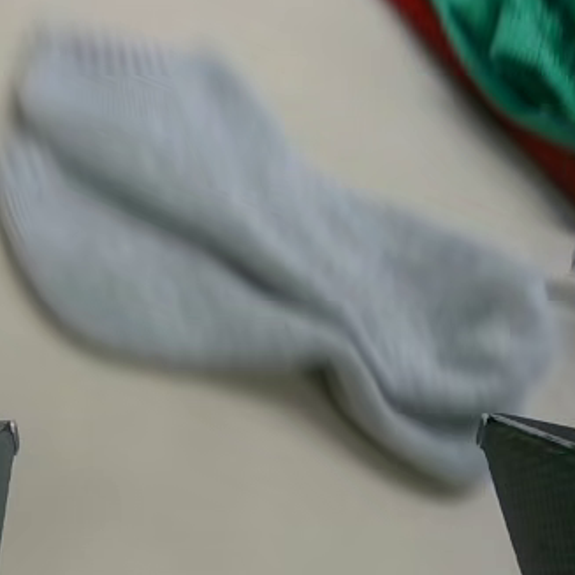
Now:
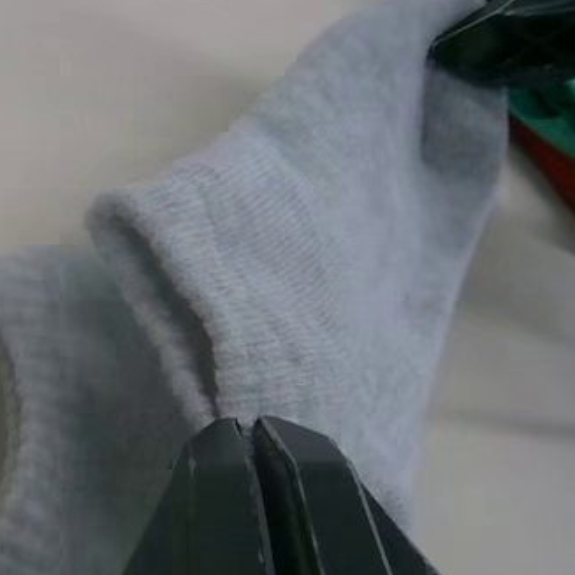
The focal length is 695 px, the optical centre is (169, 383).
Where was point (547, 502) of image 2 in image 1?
hidden
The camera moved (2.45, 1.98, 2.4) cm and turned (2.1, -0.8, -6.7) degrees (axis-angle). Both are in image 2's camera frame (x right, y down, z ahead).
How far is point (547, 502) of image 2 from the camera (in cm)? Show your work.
Match in image 1: hidden, so can't triangulate
Depth by eye ≈ 19.6 cm
